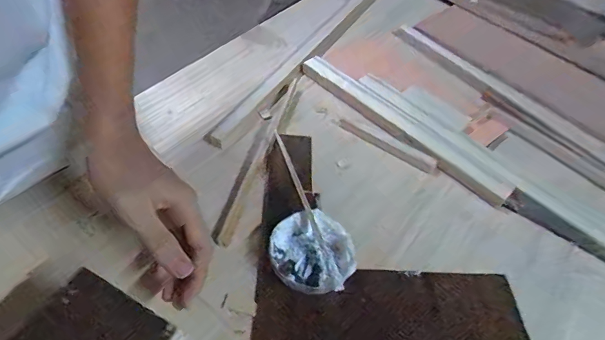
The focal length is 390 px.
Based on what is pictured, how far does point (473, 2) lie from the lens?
764mm

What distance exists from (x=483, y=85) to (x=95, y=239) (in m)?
0.60

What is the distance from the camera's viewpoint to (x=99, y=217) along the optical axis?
0.42 m

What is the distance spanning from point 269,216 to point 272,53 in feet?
1.10

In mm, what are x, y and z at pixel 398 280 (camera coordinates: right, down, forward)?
(98, 114, 399)

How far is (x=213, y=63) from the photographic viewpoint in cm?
70.6

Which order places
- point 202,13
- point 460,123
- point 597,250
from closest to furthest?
point 597,250
point 460,123
point 202,13

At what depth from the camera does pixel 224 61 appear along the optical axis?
0.70 m

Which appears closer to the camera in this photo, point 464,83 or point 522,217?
point 522,217

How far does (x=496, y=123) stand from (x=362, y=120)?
8.59 inches

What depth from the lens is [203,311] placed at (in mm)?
373

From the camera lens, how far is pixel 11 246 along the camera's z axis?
0.40 m

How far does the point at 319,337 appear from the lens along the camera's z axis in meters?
0.36

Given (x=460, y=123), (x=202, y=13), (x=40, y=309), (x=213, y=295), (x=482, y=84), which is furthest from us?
(x=202, y=13)

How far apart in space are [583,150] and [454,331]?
34.7 centimetres

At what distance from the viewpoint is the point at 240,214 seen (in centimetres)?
43.6

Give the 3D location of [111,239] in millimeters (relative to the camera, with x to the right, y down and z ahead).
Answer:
(-203, 75, 413)

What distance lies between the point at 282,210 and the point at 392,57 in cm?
51.1

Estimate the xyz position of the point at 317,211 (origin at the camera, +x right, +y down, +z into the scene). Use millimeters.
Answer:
(16, 46, 426)

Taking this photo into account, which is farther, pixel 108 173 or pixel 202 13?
pixel 202 13

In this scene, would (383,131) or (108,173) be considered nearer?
(108,173)

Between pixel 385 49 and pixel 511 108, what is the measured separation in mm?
352

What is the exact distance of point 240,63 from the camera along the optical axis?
0.69m
